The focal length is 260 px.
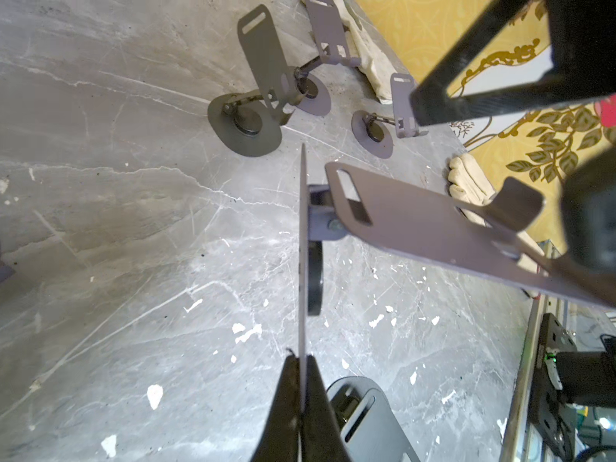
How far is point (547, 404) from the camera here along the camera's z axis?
0.358 meters

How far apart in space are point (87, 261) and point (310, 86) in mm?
331

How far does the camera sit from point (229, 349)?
200 mm

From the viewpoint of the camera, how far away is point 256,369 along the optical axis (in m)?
0.205

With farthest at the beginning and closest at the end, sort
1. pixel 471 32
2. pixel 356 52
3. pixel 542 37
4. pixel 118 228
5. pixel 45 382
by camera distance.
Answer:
1. pixel 542 37
2. pixel 356 52
3. pixel 118 228
4. pixel 45 382
5. pixel 471 32

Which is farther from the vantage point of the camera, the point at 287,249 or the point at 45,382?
the point at 287,249

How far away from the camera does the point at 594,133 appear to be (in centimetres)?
49.7

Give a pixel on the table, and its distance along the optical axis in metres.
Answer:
[104,208], 0.189 metres

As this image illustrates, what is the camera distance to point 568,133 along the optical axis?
1.692 ft

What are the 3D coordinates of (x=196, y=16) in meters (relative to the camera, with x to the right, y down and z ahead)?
(-0.143, -0.257, 0.316)

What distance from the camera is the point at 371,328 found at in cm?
27.4

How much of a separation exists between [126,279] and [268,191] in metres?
0.148

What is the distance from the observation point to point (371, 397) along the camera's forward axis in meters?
0.226

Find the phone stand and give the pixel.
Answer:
(424, 224)

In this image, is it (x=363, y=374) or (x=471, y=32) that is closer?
(x=471, y=32)

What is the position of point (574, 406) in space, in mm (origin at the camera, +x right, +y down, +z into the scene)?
(359, 223, 375)

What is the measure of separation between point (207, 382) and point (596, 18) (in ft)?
0.809

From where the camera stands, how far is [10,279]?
0.494ft

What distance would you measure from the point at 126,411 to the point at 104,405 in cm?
1.3
